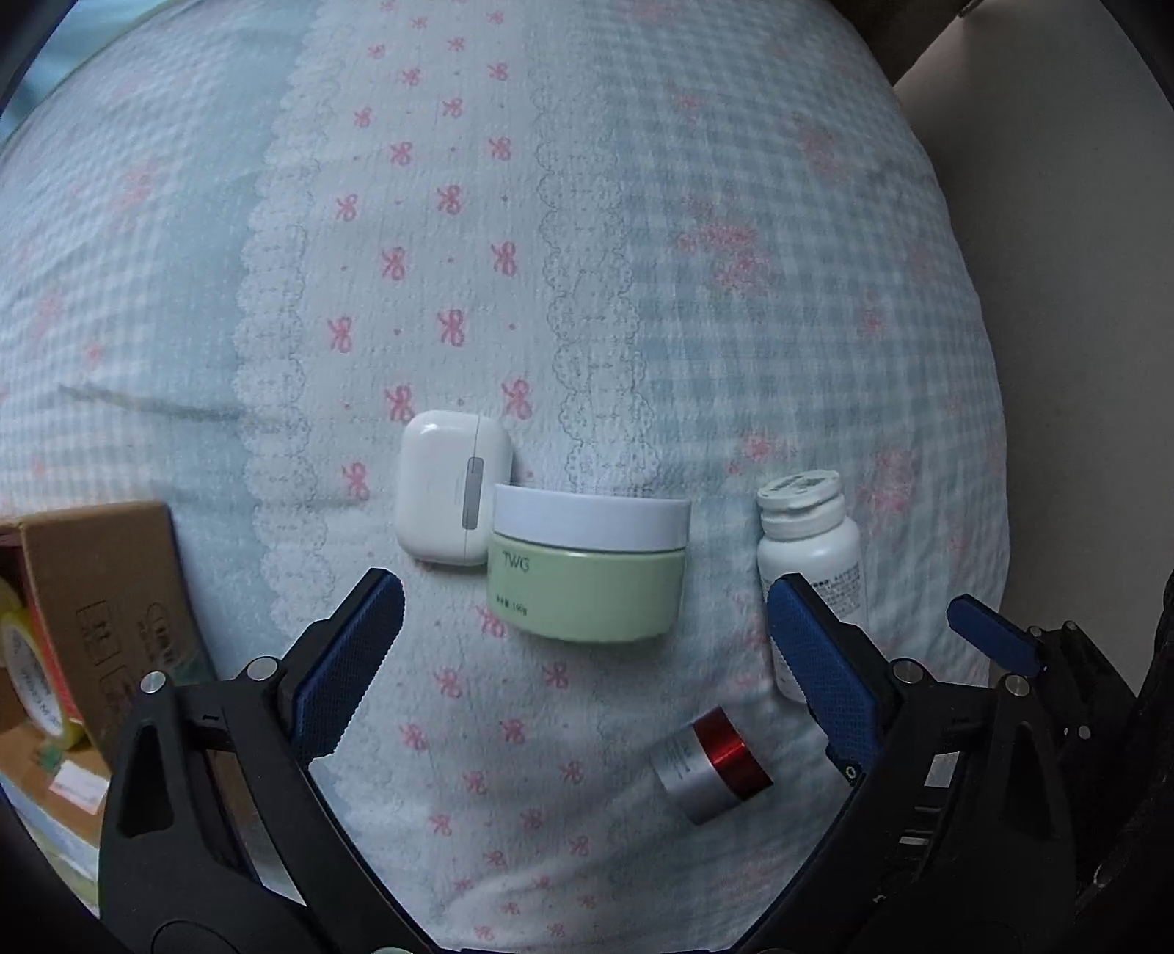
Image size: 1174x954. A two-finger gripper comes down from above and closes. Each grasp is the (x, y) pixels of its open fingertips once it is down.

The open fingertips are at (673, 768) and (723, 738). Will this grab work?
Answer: No

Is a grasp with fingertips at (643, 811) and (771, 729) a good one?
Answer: Yes

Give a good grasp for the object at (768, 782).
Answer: [[646, 795], [753, 724]]

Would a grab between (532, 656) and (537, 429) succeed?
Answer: Yes

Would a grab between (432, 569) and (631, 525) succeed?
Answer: No

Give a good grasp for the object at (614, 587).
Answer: [[456, 545], [691, 561]]

